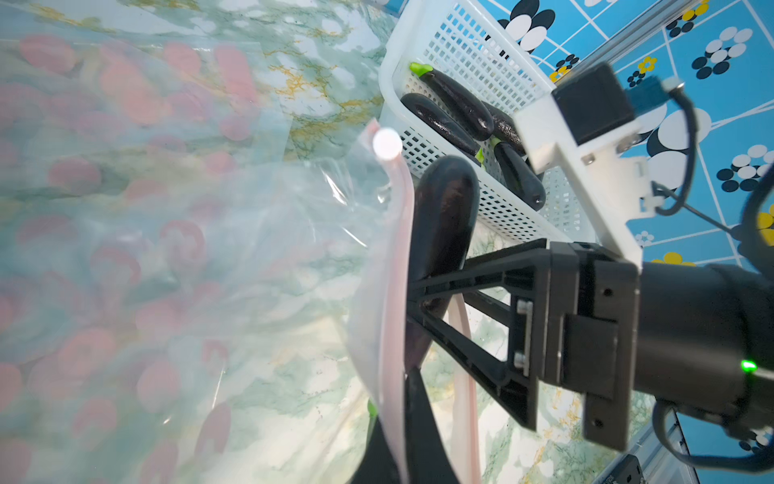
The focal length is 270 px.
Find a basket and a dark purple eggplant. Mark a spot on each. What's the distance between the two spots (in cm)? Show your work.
Basket: pixel (447, 34), depth ≈ 43.0 cm
Dark purple eggplant: pixel (463, 103), depth ≈ 41.9 cm
Gap across the image ≈ 11.0 cm
Depth gap = 43.0 − 41.9 = 1.1 cm
Total distance = √(gap across the image² + depth gap²) = √(11.0² + 1.1²) = 11.1 cm
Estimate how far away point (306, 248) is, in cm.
27.7
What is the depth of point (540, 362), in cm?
10.2
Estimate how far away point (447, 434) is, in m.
0.300
